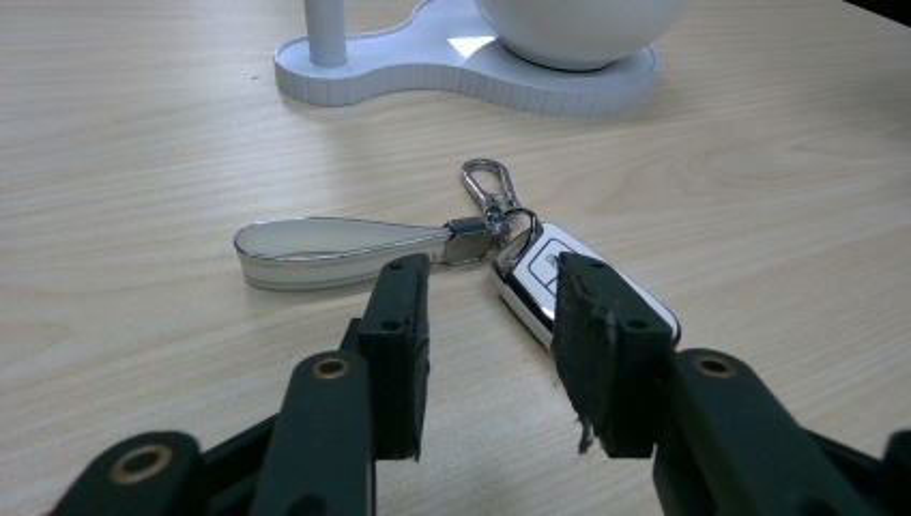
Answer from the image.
(1) What's your best estimate of how long the pale loop strap is? (in mm)
Solution: The object referred to as the pale loop strap is roughly 70 mm long.
(2) How much is the width of the pale loop strap? (in mm)
Solution: The real-world width of the pale loop strap is close to 21 mm.
(3) What distance separates the pale loop strap seen at [301, 252] from the white stand seen at [441, 52]? (in mm)
Solution: The actual distance between the pale loop strap seen at [301, 252] and the white stand seen at [441, 52] is close to 171 mm.
